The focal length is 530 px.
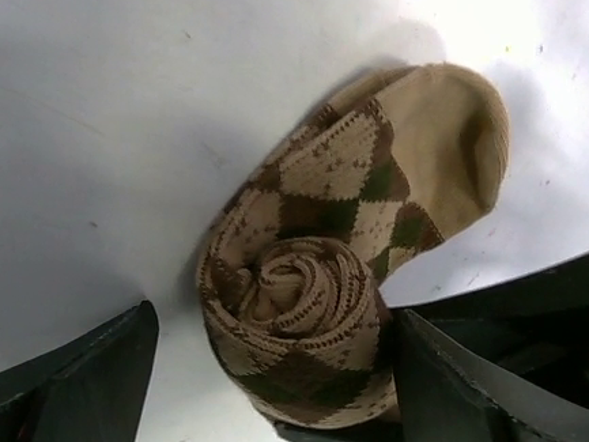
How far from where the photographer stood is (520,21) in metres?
0.192

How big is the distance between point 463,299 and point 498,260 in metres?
0.117

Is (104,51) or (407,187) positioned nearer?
(104,51)

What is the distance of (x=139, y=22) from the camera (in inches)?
4.48

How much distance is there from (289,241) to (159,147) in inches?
1.76

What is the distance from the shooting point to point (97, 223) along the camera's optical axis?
0.423 ft

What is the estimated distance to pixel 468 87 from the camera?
0.171 metres

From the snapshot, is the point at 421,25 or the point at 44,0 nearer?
the point at 44,0

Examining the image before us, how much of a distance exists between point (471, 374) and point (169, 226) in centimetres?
8.5

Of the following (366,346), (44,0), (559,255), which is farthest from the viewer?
(559,255)

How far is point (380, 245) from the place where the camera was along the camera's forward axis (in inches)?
6.91

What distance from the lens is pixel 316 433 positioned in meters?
0.165

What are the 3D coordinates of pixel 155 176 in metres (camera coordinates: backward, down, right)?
(-0.133, -0.011, -0.034)

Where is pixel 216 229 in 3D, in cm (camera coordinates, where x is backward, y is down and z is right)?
(-14.9, 0.2, -2.2)

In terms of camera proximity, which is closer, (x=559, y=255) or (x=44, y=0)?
(x=44, y=0)

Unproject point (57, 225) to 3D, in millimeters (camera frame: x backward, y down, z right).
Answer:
(-123, 1, -55)

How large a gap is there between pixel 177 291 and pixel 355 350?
5.4cm

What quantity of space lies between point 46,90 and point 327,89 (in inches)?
2.95

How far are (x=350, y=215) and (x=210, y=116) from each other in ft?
0.172

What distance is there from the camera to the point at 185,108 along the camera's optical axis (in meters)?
0.129

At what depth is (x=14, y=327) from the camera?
0.128 m

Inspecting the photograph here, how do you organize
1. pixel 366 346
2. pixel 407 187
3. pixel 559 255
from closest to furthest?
pixel 366 346
pixel 407 187
pixel 559 255

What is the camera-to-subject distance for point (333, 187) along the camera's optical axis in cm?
15.4
